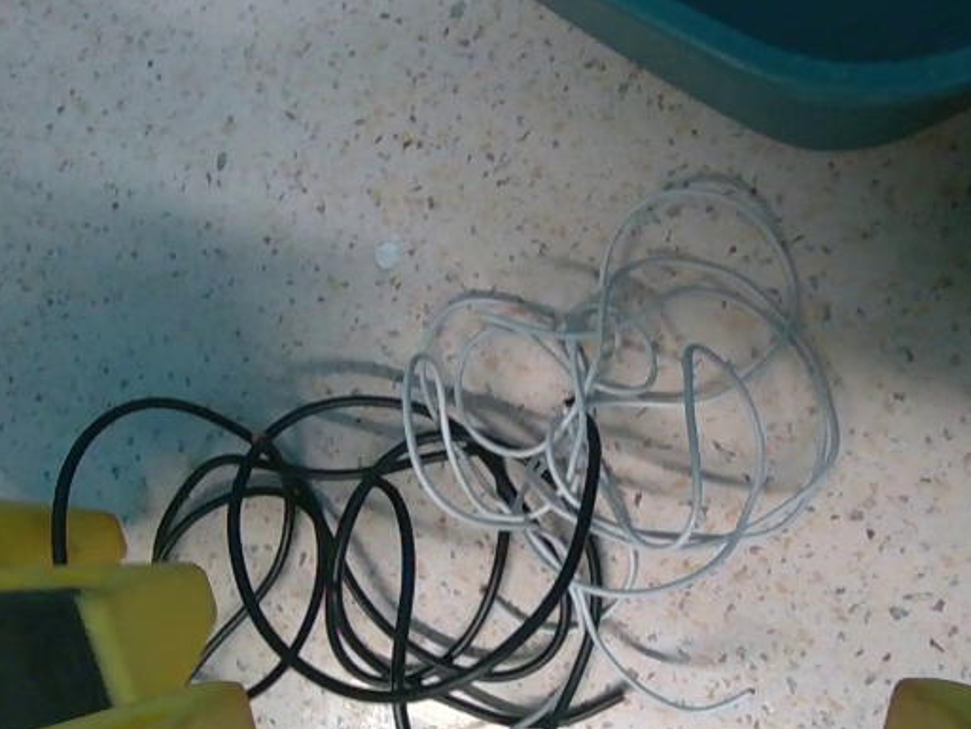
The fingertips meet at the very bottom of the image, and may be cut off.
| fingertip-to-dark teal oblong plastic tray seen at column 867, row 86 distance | 11.1 centimetres |
